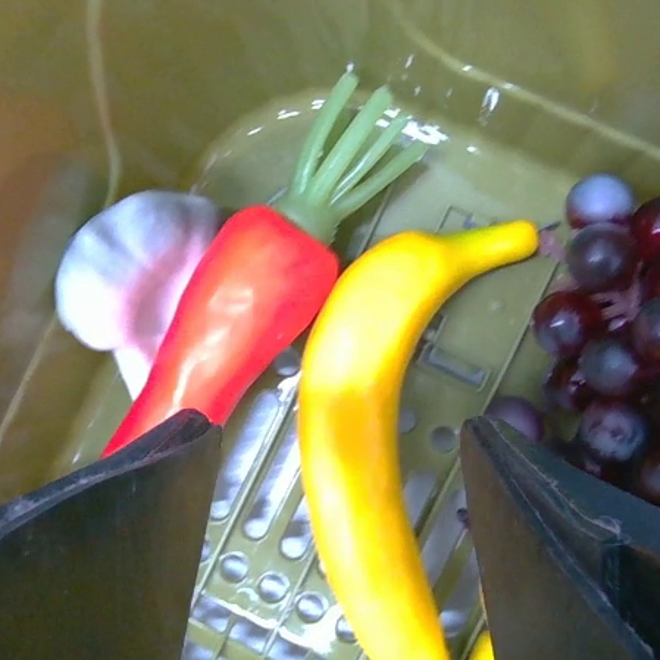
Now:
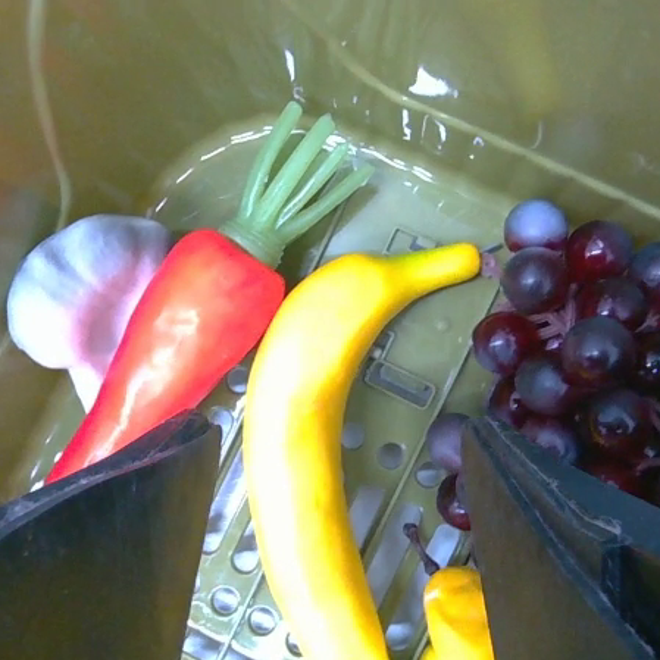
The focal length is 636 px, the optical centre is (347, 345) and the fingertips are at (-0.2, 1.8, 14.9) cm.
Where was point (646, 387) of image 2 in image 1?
out of view
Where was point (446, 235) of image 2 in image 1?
[502, 213]
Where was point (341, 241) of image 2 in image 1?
[392, 219]
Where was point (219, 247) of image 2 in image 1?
[274, 224]
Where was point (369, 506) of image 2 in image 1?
[421, 491]
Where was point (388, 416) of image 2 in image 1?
[440, 399]
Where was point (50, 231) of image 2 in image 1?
[100, 207]
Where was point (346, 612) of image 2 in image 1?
[401, 599]
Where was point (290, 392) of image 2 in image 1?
[345, 374]
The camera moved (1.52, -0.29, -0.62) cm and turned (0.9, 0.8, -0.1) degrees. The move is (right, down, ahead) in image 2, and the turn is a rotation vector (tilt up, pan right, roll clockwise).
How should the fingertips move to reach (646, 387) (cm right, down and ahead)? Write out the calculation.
Same point in image 1: out of view, so can't triangulate
Estimated depth ≈ 18.6 cm
Right of the camera = (x - centre x) · depth / focal length = (646 - 347) · 18.6 / 636 = 8.7 cm
Down from the camera = (y - centre y) · depth / focal length = (387 - 345) · 18.6 / 636 = 1.2 cm
From the fingertips = (right, down, depth) - fingertips = (8.7, 1.2, 18.6) - (-0.2, 1.8, 14.9) = (8.9, -0.6, 3.7) cm
If I closed now, would that point be between the fingertips? no
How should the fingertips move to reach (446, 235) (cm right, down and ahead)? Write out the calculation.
Same point in image 1: (502, 213)
Lens distortion: small
With the camera's turn undone = (502, 213) rotated by (-0.9, -0.8, 0.1) degrees = (492, 224)
Disparity in x = 492 - 446 = 46 px
Pixels from centre = 492 - 347 = 145 px
Depth = (focal length · move right - pixels from centre · move ahead) / disparity = (636 · 1.52 - 145 · (-0.62)) / 46 = (966.72 - (-89.9)) / 46 = 1056.62 / 46 = 23.0 cm
Right of the camera = (x - centre x) · depth / focal length = (446 - 347) · 23.0 / 636 = 3.6 cm
Down from the camera = (y - centre y) · depth / focal length = (235 - 345) · 23.0 / 636 = -4.0 cm
From the fingertips = (right, down, depth) - fingertips = (3.6, -4.0, 23.0) - (-0.2, 1.8, 14.9) = (3.8, -5.8, 8.1) cm
If I closed now, would that point be between the fingertips? no
